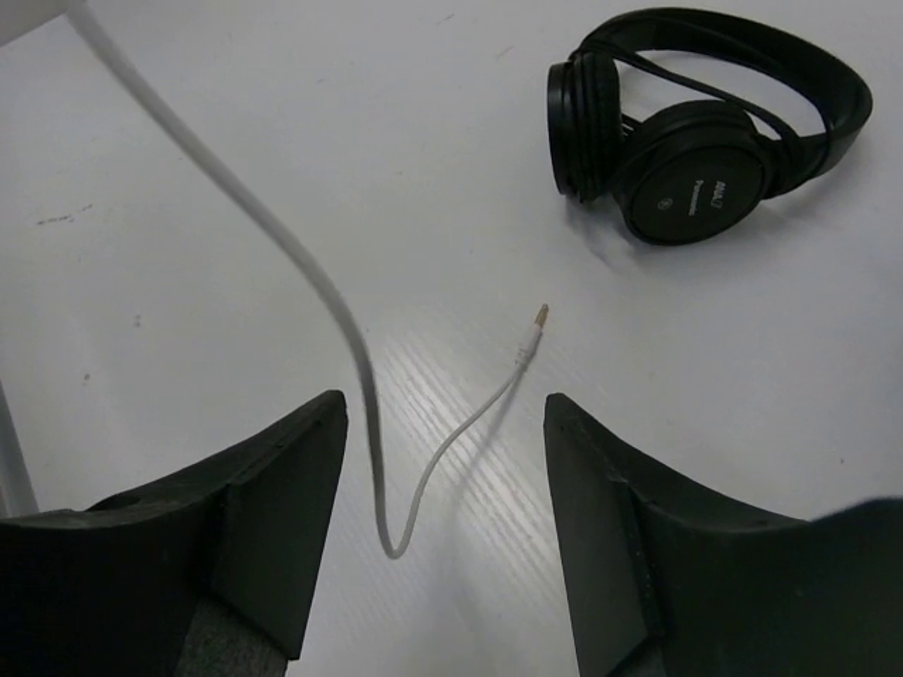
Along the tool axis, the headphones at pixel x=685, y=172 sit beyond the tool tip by 13.0 cm.
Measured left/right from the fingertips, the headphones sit 10.2 cm to the right.
